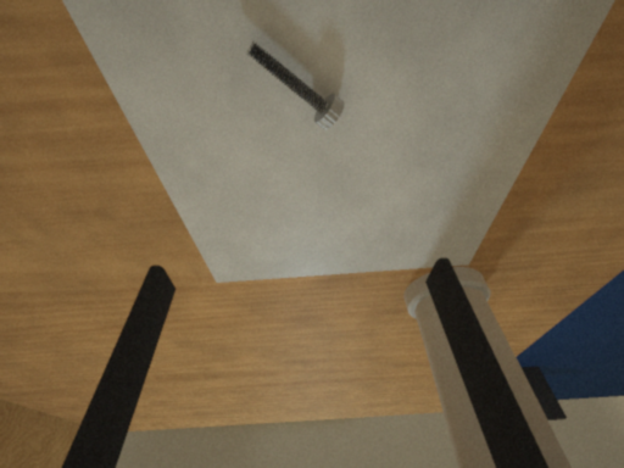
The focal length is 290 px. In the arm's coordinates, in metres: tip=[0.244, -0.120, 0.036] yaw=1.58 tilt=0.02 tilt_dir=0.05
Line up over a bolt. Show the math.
Bolt: at (324, 107)
Spot straight below the gripper: (299, 134)
Gap right in the picture ≈ 0.014 m
Gap up in the picture ≈ 0.023 m
Picture right, in the arm's axes = (cos(yaw), sin(yaw)) = (cos(1.58), sin(1.58)) = (-0.009, 1.000)
Picture up, in the arm's axes = (-sin(yaw), cos(yaw)) = (-1.000, -0.009)
Move = gap right * picture right + gap up * picture up = 0.014 * (-0.009, 1.000) + 0.023 * (-1.000, -0.009) = (-0.023, 0.014) m
Target = tip + move = (0.244, -0.120) + (-0.023, 0.014) = (0.221, -0.106) m
Length of the move = sqrt((-0.023)^2 + 0.014^2) = 0.027 m
Lined up already (within 0.02 m)? 0.027 >= 0.02, so no
